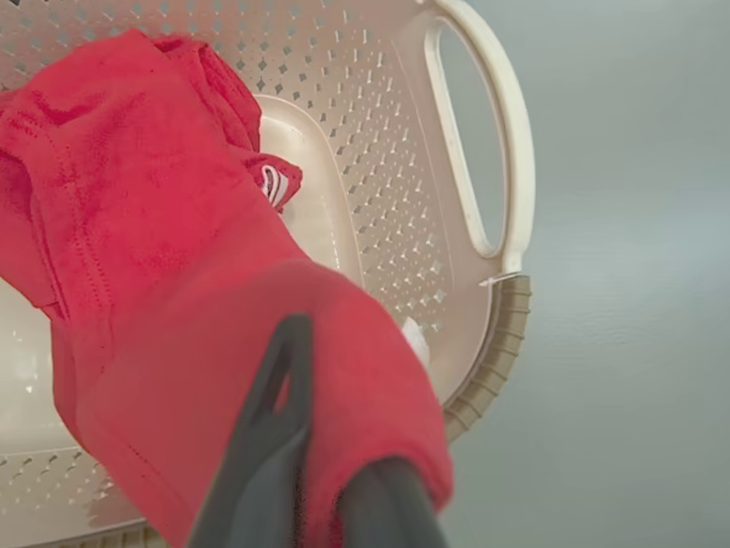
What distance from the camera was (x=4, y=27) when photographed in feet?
0.791

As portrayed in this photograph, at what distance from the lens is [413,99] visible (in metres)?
0.258

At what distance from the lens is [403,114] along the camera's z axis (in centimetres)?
26.9

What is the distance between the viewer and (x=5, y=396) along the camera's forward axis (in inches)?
11.22

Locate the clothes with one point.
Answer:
(109,162)
